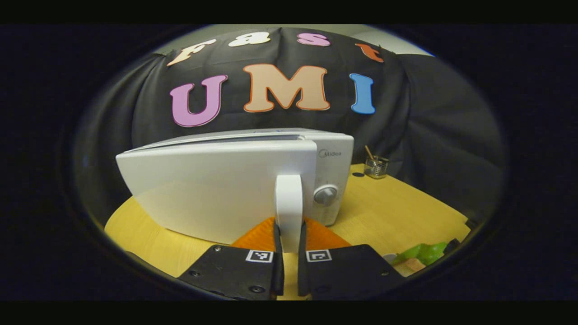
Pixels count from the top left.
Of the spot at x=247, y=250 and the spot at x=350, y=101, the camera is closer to the spot at x=247, y=250.
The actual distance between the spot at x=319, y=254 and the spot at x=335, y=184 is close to 6.4 inches.
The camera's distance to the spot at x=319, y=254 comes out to 2.7 inches.
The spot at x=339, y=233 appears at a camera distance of 10.3 inches.
